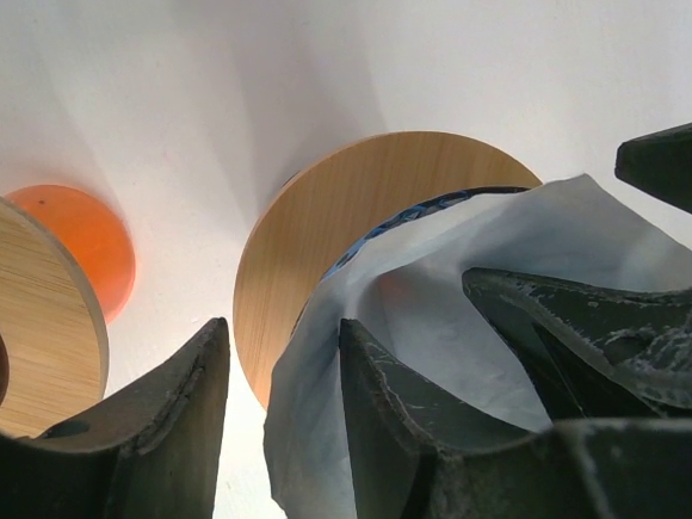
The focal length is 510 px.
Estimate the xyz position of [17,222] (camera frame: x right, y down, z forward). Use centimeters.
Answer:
(-10.0, -1.1, 14.6)

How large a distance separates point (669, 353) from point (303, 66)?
0.25 meters

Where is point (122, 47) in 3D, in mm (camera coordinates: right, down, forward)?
(-121, -115, 266)

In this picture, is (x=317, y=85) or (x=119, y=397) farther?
(x=317, y=85)

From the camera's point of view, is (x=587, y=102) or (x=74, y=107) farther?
(x=587, y=102)

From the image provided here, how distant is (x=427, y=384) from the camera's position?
0.319 ft

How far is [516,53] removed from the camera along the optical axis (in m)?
0.31

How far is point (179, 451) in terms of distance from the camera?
0.253 feet

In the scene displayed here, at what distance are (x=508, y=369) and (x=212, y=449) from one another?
0.09 metres

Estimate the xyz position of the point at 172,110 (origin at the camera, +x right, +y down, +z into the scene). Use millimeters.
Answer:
(-97, -84, 279)

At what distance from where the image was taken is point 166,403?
0.08 m

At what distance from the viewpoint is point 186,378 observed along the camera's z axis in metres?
0.09

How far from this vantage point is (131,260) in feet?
0.95

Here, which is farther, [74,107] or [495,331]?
[74,107]

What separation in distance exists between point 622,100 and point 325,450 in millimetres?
299

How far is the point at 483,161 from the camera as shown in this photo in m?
0.17

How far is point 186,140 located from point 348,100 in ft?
0.31

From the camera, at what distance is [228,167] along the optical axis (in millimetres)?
292

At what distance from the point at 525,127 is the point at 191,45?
201mm

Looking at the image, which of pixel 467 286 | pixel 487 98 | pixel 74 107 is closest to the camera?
pixel 467 286

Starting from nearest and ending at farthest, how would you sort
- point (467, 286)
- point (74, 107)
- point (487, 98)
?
1. point (467, 286)
2. point (74, 107)
3. point (487, 98)

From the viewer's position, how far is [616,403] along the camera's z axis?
11.3 cm

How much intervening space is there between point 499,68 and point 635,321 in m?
0.25
